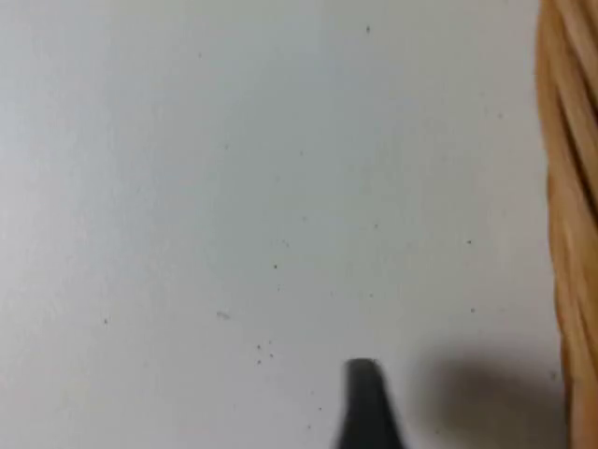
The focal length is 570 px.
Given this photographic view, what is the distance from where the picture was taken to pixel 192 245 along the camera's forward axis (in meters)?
0.143

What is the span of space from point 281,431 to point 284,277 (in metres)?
0.038

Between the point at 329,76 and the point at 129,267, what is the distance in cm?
6.9

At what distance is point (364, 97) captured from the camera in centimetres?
14.2

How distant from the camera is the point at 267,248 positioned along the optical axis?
14.2cm

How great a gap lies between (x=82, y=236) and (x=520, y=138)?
0.363 feet

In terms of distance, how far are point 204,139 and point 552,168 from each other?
3.32 inches

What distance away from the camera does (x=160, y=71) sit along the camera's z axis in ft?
0.469

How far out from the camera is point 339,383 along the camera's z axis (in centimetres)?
14.2

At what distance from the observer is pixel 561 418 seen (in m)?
0.141

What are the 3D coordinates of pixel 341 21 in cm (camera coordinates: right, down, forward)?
(1.0, -5.2, 14.2)

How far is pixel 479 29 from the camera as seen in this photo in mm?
141

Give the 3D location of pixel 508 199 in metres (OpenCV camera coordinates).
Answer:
(0.051, -0.009, 0.141)

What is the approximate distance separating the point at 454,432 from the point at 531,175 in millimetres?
66

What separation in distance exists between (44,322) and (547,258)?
0.125 m

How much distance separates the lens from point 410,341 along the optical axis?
0.465 feet

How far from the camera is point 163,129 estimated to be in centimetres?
14.3

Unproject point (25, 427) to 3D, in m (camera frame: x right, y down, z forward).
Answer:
(-0.069, 0.048, 0.143)
